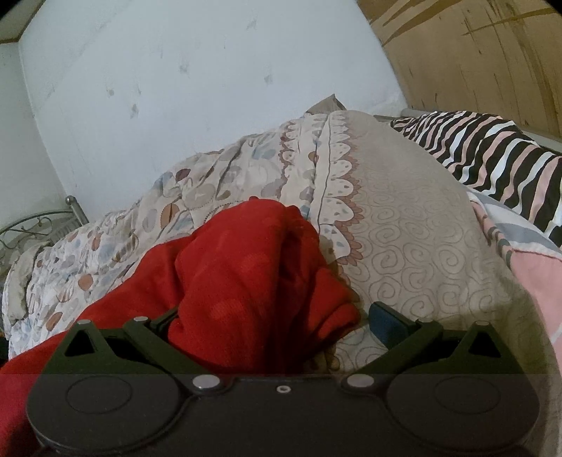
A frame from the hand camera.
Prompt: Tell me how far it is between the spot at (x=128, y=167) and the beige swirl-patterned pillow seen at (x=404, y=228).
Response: 167.6 cm

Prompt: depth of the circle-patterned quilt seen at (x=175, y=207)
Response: 48.4 cm

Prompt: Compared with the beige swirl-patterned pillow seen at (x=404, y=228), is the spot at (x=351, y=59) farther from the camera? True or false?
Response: true

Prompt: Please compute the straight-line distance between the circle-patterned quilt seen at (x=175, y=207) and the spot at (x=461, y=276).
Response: 48.0 cm

